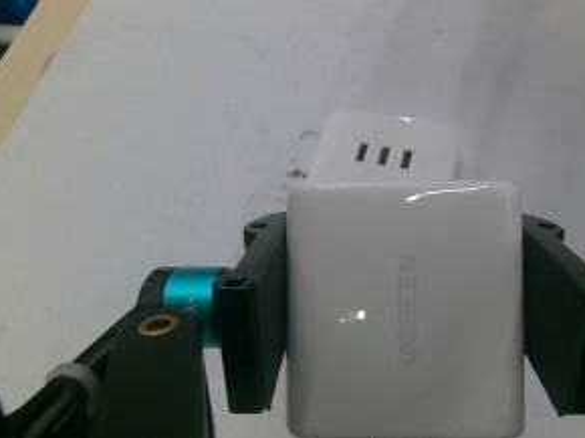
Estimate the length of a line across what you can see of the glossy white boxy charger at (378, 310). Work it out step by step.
Real size ≈ 4.9 cm
Opposite edges: (289, 310), (521, 310)
Size in pixels = 521 − 289 = 232 px
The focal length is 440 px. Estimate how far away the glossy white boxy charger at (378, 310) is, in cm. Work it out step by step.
Distance from the camera = focal length × real size ÷ size in pixels = 440 × 4.9 ÷ 232 = 9.3 cm
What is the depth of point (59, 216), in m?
0.327
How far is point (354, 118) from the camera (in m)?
0.281
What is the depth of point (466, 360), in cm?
9.0
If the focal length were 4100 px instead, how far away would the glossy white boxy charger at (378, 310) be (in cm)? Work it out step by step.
Distance from the camera = focal length × real size ÷ size in pixels = 4100 × 4.9 ÷ 232 = 86.6 cm
